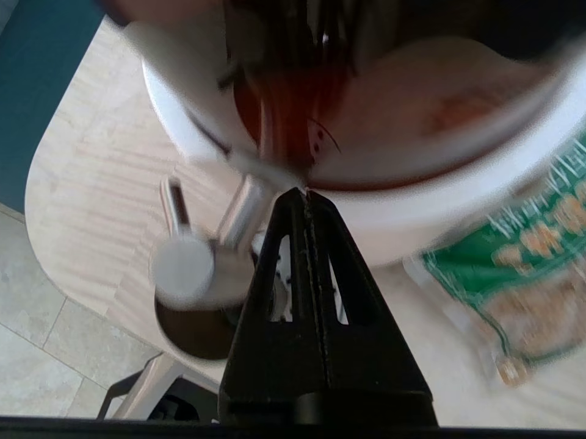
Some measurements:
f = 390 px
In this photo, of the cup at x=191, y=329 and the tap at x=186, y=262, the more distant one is the cup.
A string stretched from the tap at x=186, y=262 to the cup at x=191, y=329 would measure 12.9 cm.
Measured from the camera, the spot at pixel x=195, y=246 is 13.1 cm away.
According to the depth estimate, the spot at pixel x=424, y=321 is 36.5 cm from the camera.
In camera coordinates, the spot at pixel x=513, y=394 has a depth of 34.4 cm.
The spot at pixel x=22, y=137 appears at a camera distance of 83.7 cm.
